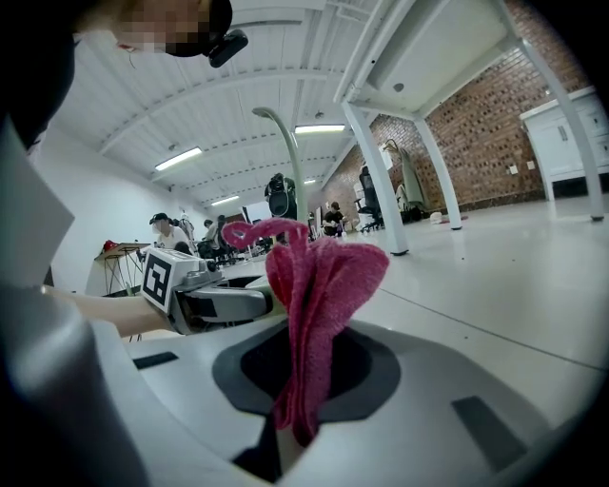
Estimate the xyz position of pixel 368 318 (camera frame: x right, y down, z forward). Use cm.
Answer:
(9.3, 11.7, 19.6)

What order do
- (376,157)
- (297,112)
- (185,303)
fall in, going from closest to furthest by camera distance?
1. (185,303)
2. (376,157)
3. (297,112)

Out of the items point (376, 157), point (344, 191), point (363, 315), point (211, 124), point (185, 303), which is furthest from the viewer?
point (344, 191)

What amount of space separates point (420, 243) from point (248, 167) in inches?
198.76

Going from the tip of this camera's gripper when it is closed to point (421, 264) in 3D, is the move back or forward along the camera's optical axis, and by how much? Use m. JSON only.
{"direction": "forward", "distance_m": 0.220}

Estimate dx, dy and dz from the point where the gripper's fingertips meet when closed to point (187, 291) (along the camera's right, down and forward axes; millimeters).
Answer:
(-123, 0, 16)

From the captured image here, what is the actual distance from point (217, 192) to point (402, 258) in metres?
6.331

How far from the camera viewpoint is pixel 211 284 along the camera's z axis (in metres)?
0.163

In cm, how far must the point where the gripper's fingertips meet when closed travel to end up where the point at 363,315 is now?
15.4

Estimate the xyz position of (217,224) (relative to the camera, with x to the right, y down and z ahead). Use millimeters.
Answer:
(-1940, -401, 2743)

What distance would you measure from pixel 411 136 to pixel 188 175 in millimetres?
5632

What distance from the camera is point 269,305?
0.381 feet

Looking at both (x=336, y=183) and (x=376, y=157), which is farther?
(x=336, y=183)

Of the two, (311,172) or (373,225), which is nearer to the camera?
(373,225)

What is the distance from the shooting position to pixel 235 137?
2.722 metres

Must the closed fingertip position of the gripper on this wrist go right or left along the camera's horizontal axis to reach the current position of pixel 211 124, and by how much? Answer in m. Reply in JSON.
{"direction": "left", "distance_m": 1.961}

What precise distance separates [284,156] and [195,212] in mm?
3896

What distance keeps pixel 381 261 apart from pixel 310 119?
4.005m

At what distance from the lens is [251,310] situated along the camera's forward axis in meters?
0.112

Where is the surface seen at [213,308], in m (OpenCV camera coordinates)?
(-0.092, 0.065, 0.118)

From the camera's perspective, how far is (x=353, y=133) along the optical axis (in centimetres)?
340.5

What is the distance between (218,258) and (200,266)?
11.216 feet

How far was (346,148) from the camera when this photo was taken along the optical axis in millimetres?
3891

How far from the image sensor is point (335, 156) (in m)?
4.735

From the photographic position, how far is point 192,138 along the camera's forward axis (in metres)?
2.185

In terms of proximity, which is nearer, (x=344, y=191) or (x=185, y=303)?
(x=185, y=303)

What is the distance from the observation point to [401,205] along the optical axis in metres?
2.060
